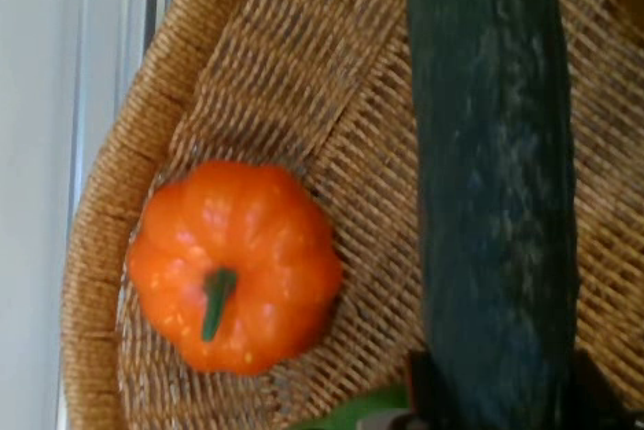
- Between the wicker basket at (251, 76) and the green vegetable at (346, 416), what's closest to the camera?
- The green vegetable.
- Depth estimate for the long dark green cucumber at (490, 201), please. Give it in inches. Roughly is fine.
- 6in.
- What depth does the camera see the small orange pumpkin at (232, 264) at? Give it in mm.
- 293mm.
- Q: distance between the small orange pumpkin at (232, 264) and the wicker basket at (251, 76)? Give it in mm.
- 73mm.
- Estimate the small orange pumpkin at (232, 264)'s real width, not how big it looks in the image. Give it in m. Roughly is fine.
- 0.08m.
